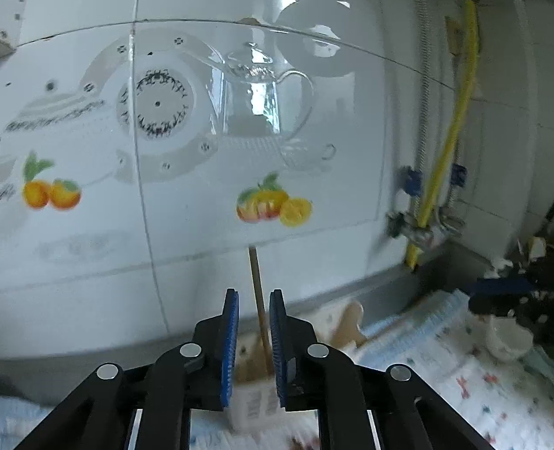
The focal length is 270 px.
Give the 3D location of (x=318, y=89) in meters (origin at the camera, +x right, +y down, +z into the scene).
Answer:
(0.052, -0.159, 0.290)

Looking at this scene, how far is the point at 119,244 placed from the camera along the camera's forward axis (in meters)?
0.241

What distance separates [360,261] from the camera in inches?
16.96

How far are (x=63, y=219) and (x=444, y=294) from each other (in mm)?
672

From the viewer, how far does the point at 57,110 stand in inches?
6.60

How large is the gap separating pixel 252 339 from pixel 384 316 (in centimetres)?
32.8

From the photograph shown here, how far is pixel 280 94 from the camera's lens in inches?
10.65

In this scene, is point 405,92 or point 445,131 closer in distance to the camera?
point 405,92

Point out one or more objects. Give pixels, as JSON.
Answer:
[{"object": "chopstick", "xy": [257, 292]}]

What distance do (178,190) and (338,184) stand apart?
0.668 feet

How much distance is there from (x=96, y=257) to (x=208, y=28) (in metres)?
0.257

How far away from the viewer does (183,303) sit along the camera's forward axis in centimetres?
30.1

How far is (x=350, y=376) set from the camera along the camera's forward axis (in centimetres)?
6.3

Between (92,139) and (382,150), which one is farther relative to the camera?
(382,150)

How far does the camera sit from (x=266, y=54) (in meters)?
0.247

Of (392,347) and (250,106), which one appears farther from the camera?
(392,347)

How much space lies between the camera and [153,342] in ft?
0.962

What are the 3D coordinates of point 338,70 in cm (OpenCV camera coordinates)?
(7.9, -19.1, 29.3)
